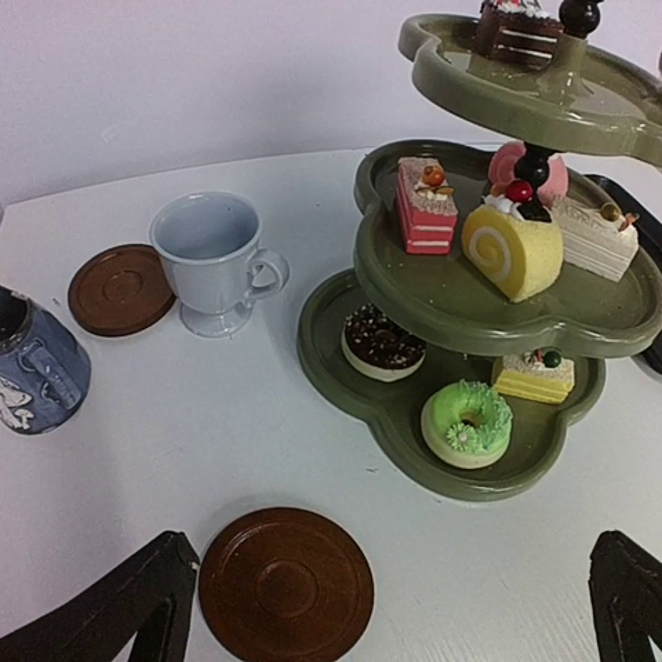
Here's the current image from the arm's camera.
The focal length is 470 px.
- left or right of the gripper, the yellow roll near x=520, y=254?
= right
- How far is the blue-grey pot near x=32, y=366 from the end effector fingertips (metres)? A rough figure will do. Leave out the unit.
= 0.29
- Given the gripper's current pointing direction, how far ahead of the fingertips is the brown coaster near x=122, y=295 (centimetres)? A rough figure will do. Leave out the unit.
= 29
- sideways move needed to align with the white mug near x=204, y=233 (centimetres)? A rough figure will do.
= left: 15
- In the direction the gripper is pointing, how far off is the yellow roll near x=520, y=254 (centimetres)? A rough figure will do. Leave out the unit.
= 18
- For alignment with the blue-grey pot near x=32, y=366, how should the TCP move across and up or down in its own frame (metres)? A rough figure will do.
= left: 0.24 / down: 0.05
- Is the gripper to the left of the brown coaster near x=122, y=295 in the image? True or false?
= false
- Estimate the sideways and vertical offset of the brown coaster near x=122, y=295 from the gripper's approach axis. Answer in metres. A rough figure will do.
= left: 0.25 / down: 0.05
